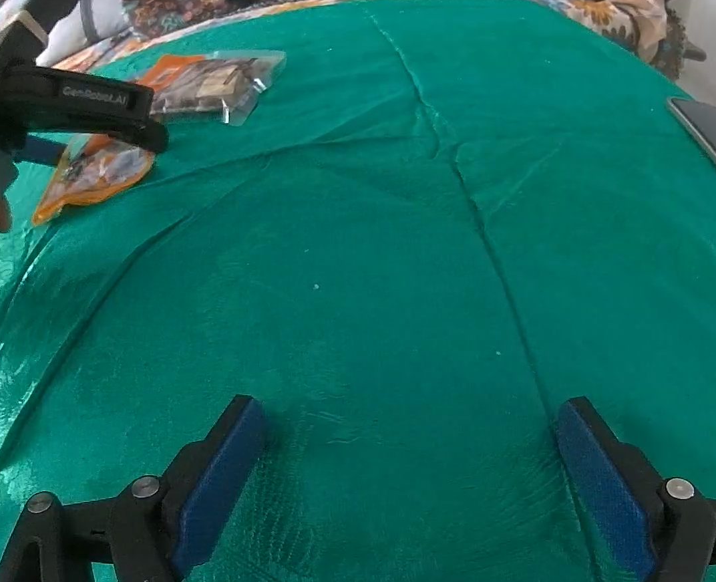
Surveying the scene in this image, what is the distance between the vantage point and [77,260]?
182mm

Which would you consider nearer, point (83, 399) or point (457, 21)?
point (83, 399)

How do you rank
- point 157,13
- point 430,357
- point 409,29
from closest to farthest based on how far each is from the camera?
point 430,357, point 409,29, point 157,13

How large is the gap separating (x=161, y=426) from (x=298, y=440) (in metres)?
0.050

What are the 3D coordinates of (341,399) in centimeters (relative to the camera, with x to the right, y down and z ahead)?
(-0.5, 3.4, 12.6)

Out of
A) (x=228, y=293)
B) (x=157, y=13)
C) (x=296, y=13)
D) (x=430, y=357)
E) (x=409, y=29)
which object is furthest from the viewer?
(x=157, y=13)

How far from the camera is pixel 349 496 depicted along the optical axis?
0.107 meters

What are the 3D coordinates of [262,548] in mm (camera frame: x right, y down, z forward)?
(-29, 73, 100)

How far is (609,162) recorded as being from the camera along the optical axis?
0.185m

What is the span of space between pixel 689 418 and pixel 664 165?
0.515 ft

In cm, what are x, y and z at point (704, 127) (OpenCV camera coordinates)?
(23.7, -11.6, 19.5)

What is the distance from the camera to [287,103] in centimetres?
25.0

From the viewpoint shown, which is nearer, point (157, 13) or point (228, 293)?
point (228, 293)

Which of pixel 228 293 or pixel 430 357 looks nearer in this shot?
pixel 430 357

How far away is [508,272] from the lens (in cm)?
14.9

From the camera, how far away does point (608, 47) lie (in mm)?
305

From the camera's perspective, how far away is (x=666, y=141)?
0.197m

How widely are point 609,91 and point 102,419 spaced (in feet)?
1.177

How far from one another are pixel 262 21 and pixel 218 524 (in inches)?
19.82

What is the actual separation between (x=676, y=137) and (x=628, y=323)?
0.175 m

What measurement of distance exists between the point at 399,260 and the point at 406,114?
114 millimetres

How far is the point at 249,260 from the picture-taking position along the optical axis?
167 mm

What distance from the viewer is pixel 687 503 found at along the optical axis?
0.176ft
